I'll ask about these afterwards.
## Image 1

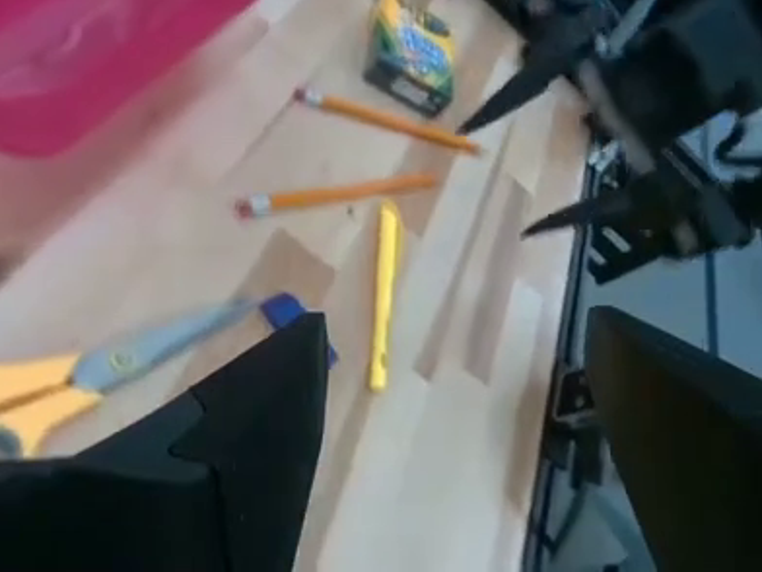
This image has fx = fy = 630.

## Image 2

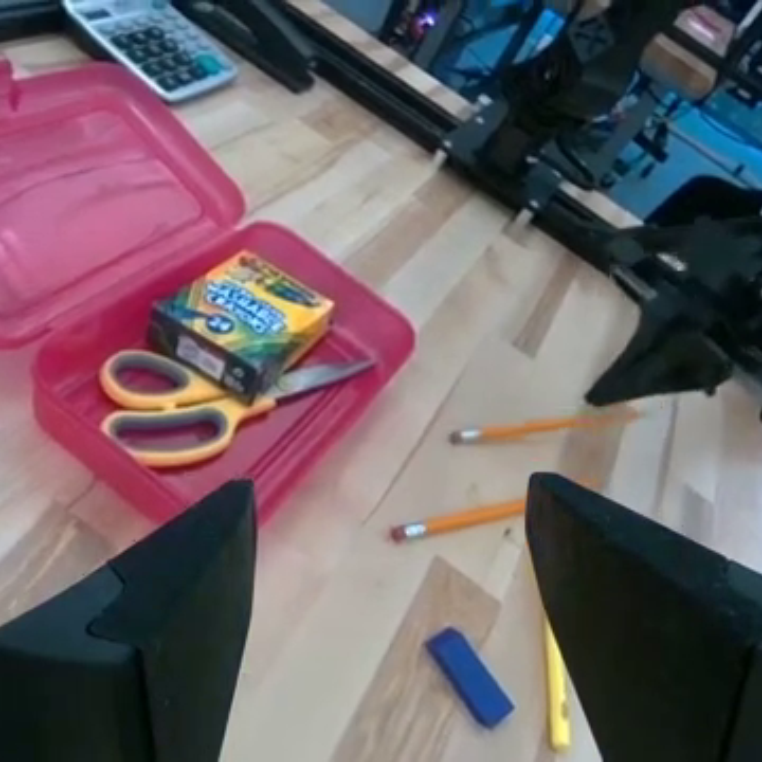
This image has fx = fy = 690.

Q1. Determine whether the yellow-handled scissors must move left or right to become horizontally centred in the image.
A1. Right

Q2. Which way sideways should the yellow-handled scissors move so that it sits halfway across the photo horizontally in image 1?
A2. Right

